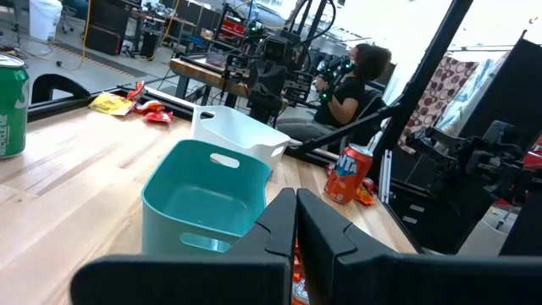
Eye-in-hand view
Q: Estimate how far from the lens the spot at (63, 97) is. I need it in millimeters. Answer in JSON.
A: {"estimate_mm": 570}
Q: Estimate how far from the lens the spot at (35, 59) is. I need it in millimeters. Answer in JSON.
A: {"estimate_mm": 3326}
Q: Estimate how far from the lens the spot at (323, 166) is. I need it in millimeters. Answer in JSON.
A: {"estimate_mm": 784}
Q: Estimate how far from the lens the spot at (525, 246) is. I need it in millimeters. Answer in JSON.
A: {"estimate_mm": 1755}
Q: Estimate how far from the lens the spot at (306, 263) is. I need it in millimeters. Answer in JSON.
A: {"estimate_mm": 86}
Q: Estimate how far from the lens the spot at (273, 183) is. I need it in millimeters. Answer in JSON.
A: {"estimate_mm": 577}
